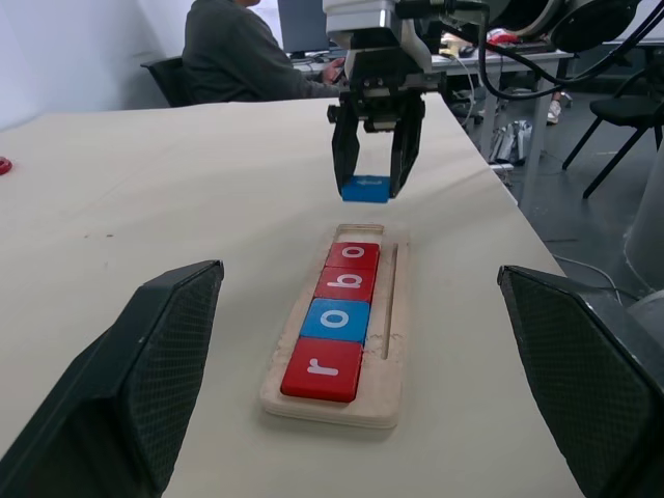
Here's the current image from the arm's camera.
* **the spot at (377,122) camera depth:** 11.5 in
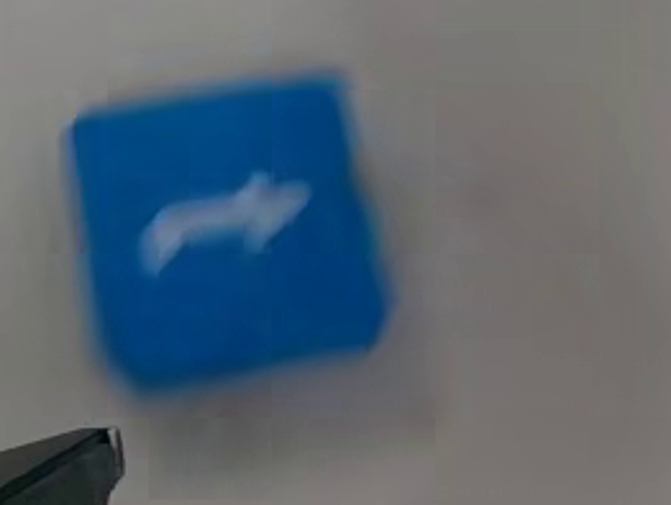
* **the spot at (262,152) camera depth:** 4.6 in
